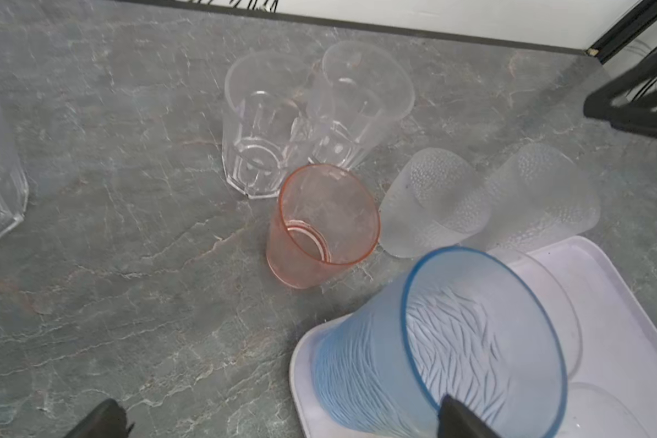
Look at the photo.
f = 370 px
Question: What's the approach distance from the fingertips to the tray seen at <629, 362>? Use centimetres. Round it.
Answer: Roughly 19 cm.

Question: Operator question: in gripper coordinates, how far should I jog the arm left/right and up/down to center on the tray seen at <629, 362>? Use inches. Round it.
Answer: Go 13 in to the right and 8 in down.

